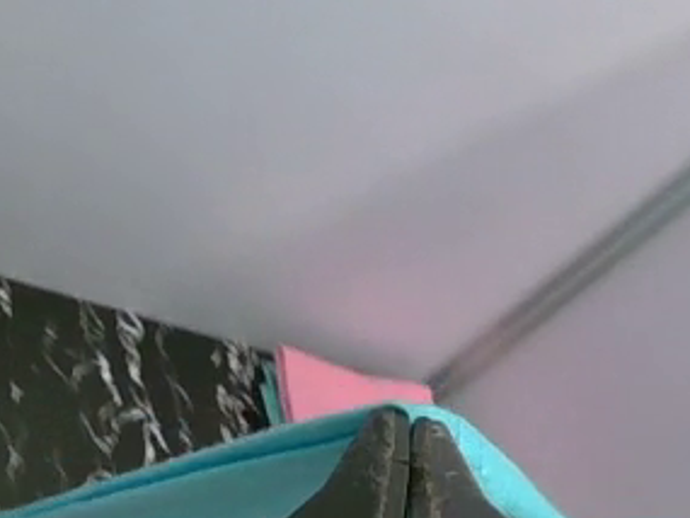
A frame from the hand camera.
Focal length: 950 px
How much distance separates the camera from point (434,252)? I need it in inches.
approximately 41.0 in

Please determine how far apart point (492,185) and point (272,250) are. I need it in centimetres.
approximately 23.7 cm

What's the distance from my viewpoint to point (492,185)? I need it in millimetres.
approximately 982 mm

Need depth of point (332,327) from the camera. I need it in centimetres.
approximately 110.0 cm

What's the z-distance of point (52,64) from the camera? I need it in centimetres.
approximately 74.6 cm

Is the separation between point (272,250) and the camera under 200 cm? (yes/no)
yes

